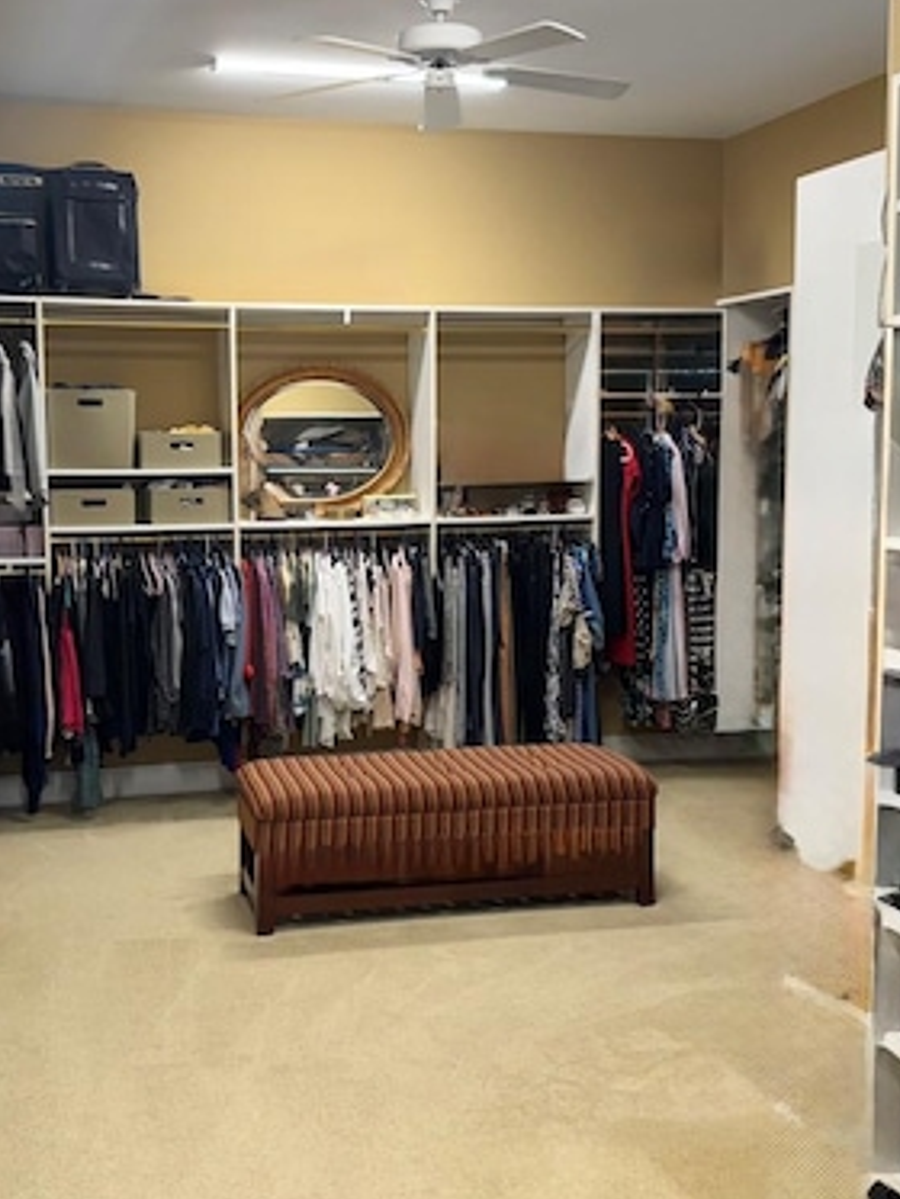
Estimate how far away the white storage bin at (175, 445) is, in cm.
549.6
